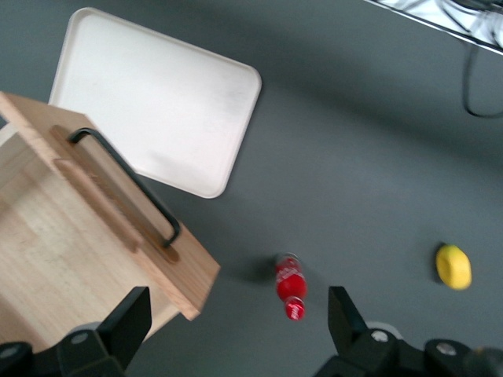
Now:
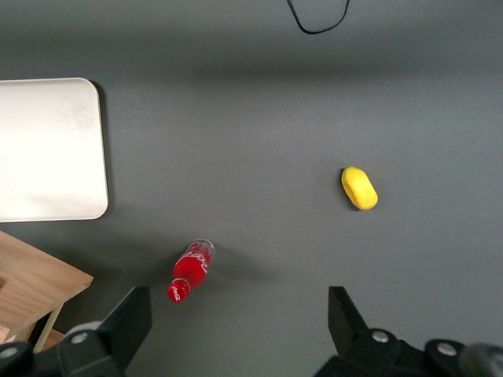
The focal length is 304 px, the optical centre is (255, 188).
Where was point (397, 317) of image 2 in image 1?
out of view
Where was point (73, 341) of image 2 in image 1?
on the gripper
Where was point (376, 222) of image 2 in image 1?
[449, 299]
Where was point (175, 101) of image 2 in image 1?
[324, 123]
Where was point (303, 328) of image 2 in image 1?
hidden
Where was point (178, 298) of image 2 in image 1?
[295, 317]
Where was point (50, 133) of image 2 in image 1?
[197, 104]
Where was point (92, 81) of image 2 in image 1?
[260, 74]
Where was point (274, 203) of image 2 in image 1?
[370, 247]
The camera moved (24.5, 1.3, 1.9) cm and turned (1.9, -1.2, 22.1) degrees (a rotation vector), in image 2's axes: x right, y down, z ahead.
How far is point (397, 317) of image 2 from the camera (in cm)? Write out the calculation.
In image 1: out of view, so can't triangulate
Depth: about 62.3 cm
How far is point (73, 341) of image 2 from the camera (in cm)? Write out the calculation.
In image 1: it moves with the camera, so can't triangulate
Depth: about 9.5 cm
